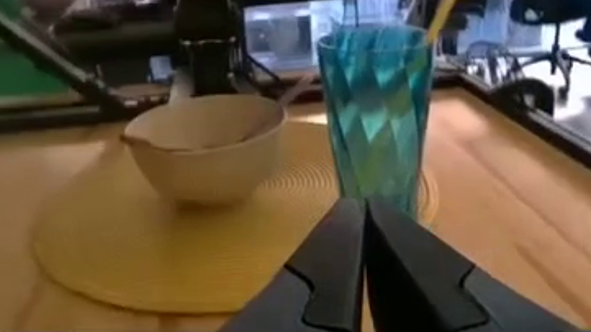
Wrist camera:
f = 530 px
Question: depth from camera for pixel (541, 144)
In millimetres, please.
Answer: 555 mm

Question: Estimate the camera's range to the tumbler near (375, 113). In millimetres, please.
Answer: 336 mm

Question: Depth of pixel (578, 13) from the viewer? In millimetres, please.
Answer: 2839 mm

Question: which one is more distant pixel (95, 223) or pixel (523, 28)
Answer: pixel (523, 28)

